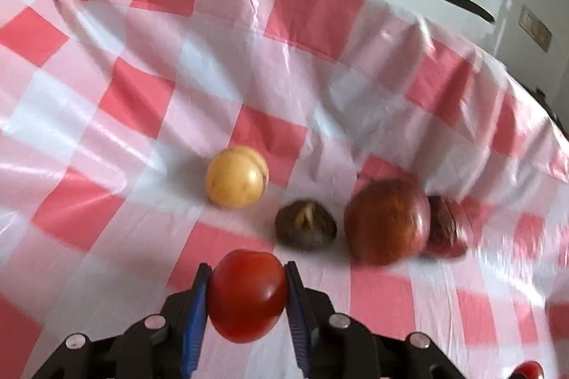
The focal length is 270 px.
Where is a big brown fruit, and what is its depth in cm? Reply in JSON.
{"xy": [386, 220], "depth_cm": 15.1}
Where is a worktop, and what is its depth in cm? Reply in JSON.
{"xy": [30, 161], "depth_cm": 13.1}
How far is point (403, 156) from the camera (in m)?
0.198
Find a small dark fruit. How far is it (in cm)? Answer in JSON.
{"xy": [306, 224], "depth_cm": 17.3}
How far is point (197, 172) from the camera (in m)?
0.212
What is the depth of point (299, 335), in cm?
8.4
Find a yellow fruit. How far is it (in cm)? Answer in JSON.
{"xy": [237, 182], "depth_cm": 17.6}
